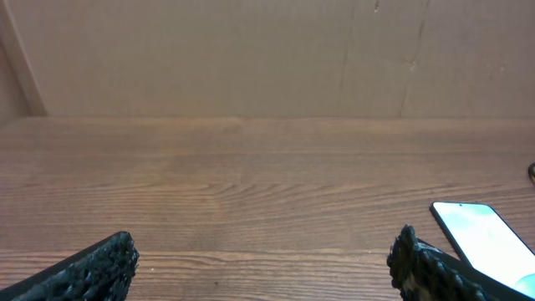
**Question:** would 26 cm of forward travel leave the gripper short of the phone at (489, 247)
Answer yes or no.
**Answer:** No

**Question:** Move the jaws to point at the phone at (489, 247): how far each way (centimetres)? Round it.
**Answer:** Right 24 cm; down 15 cm

